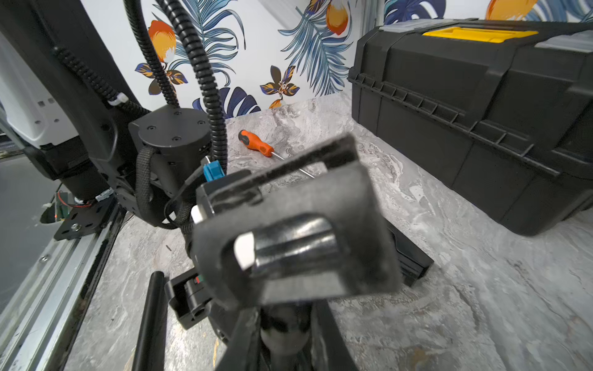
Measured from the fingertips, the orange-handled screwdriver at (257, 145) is 40.3 cm away.
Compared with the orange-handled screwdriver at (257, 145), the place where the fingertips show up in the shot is lower.
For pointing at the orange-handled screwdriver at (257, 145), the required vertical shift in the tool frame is down.
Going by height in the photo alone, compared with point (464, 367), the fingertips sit higher.
